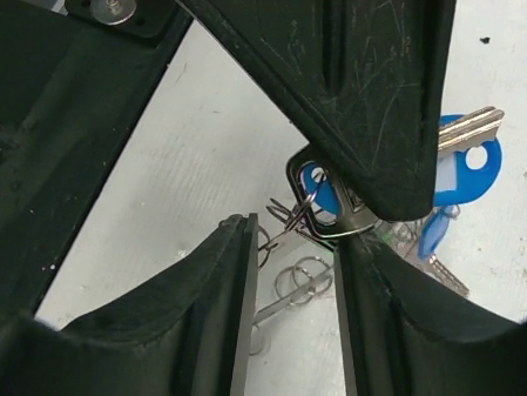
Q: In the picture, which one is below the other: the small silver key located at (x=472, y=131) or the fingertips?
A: the fingertips
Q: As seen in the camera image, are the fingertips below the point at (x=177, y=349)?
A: no
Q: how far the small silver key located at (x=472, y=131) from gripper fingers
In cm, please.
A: 5.8 cm
